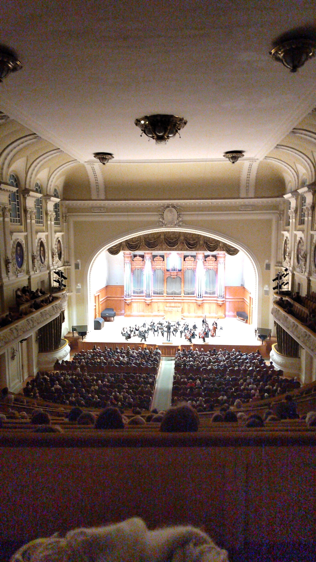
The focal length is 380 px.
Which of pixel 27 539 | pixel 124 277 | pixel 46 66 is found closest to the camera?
pixel 27 539

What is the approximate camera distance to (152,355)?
12.4 metres

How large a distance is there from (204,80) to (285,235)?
9185mm

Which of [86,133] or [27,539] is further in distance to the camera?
[86,133]

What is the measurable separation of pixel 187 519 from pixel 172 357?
12.6 m

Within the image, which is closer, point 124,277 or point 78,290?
point 78,290

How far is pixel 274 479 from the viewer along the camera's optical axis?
48.7 inches

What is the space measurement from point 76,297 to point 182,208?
18.2 feet

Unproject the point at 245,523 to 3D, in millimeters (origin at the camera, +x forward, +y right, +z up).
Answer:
(1199, 275, -763)

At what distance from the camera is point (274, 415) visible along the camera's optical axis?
2.97 metres

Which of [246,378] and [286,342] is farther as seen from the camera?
[286,342]

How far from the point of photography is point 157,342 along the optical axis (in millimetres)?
15586

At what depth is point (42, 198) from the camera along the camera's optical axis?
12586 millimetres

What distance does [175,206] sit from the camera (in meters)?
14.5

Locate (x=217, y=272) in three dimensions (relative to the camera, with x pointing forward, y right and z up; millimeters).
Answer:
(19797, 3082, 445)

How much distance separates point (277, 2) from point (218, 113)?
350cm

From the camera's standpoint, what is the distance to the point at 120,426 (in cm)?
183

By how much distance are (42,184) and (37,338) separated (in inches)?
199

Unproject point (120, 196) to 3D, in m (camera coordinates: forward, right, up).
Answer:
(14.72, -1.44, 3.25)

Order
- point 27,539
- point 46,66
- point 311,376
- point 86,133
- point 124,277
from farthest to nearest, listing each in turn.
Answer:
point 124,277
point 311,376
point 86,133
point 46,66
point 27,539

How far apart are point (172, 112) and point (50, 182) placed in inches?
286

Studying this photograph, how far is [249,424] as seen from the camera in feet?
6.46

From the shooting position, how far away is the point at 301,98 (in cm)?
618
